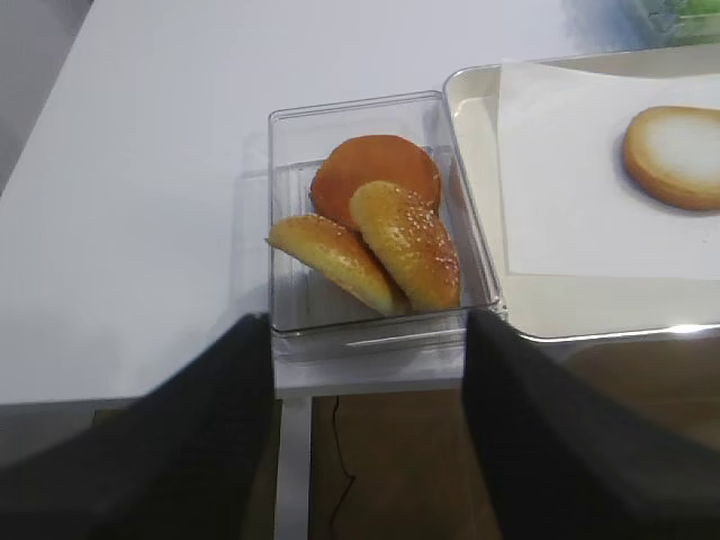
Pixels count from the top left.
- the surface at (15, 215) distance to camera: 17.7 in
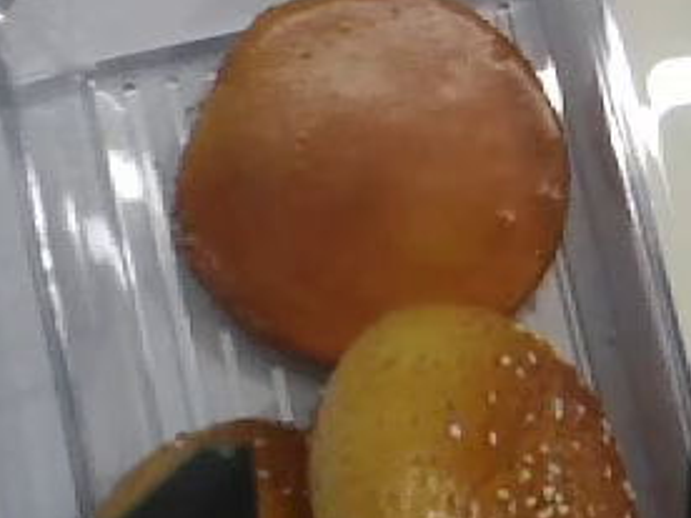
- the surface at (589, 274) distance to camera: 12.1 in
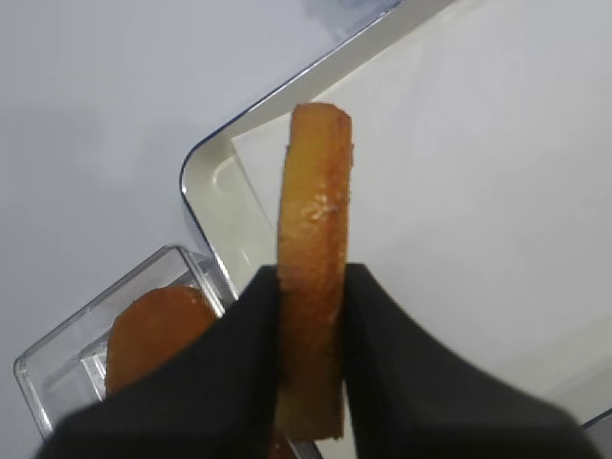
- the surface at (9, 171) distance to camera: 15.1 in
